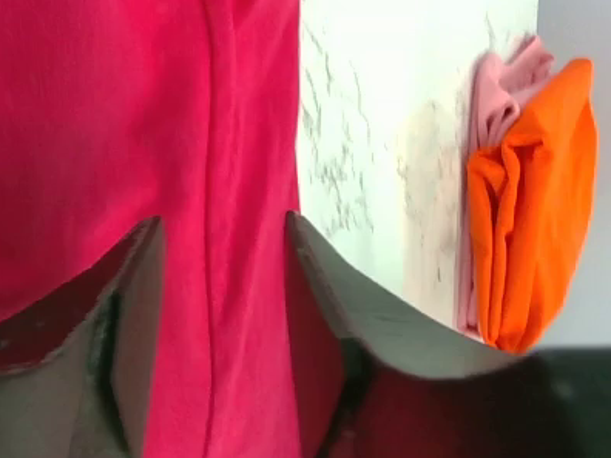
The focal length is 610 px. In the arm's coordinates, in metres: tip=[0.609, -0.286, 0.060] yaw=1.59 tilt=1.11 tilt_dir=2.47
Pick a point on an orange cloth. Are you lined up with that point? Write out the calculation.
Orange cloth: at (531, 184)
Going straight down, the gripper lands at: (132, 208)
Offset right in the picture ≈ 0.353 m
Offset up in the picture ≈ -0.040 m (as if seen from straight overhead; perspective puts the point's pixel above the landing spot)
Picture right, in the arm's axes = (cos(yaw), sin(yaw)) = (cos(1.59), sin(1.59)) = (-0.019, 1.000)
Picture up, in the arm's axes = (-sin(yaw), cos(yaw)) = (-1.000, -0.019)
Move = offset right × picture right + offset up × picture up = 0.353 × (-0.019, 1.000) + (-0.040) × (-1.000, -0.019) = (0.033, 0.354) m
Goal = tip + move = (0.609, -0.286) + (0.033, 0.354) = (0.642, 0.068) m
Distance to move = √(0.033² + 0.354²) = 0.356 m
Lined up (within 0.02 m)? 0.356 ≥ 0.02, so no
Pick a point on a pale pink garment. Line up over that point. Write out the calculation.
Pale pink garment: at (503, 91)
Going straight down, the gripper lands at: (132, 208)
Offset right in the picture ≈ 0.341 m
Offset up in the picture ≈ 0.026 m
Picture right, in the arm's axes = (cos(yaw), sin(yaw)) = (cos(1.59), sin(1.59)) = (-0.019, 1.000)
Picture up, in the arm's axes = (-sin(yaw), cos(yaw)) = (-1.000, -0.019)
Move = offset right × picture right + offset up × picture up = 0.341 × (-0.019, 1.000) + 0.026 × (-1.000, -0.019) = (-0.032, 0.341) m
Goal = tip + move = (0.609, -0.286) + (-0.032, 0.341) = (0.577, 0.055) m
Distance to move = √((-0.032)² + 0.341²) = 0.342 m
Lined up already (within 0.02 m)? 0.342 ≥ 0.02, so no
